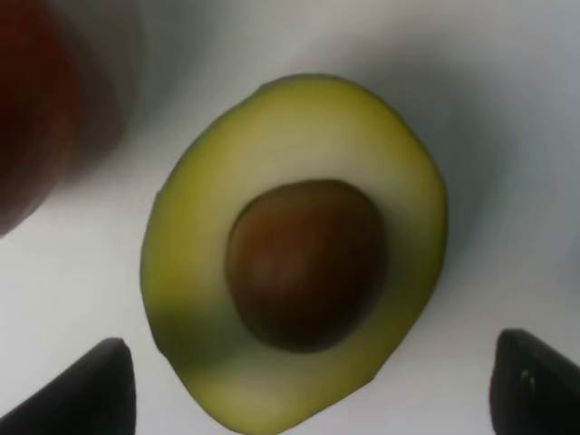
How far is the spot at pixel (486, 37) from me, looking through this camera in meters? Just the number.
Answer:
0.146
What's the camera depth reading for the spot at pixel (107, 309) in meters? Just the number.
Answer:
0.180
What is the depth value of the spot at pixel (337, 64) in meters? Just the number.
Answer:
0.152
